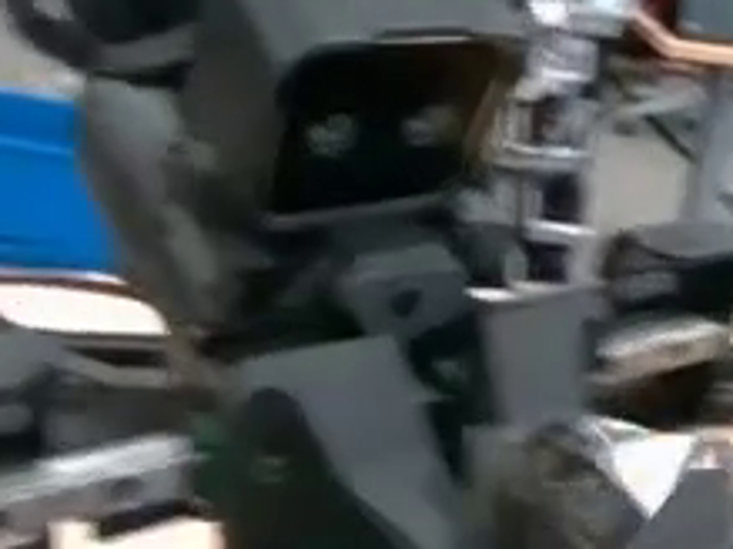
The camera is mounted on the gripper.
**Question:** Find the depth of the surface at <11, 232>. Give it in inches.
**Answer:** Approximately 91.8 inches

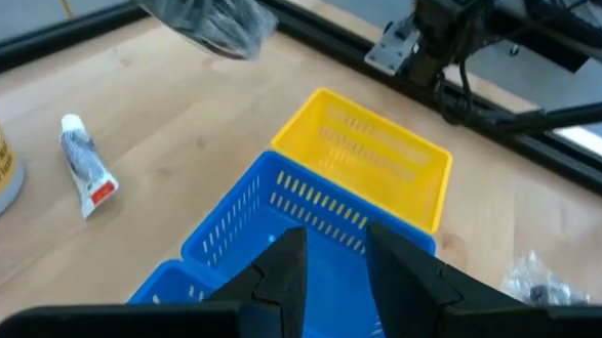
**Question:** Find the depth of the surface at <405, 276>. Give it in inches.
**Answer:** Approximately 2.8 inches

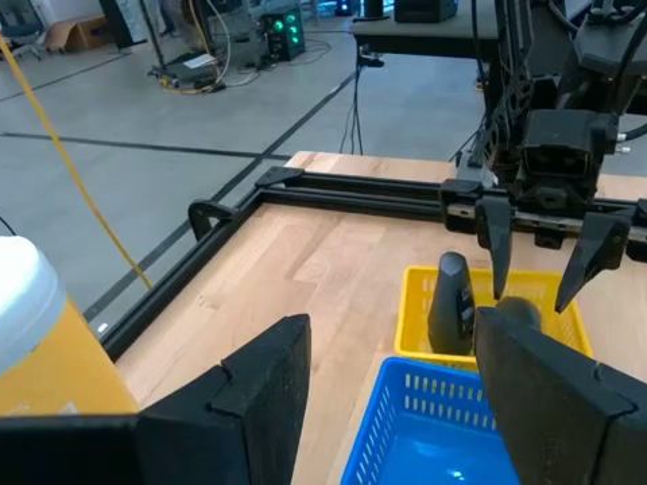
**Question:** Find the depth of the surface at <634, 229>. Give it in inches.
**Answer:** Approximately 12.0 inches

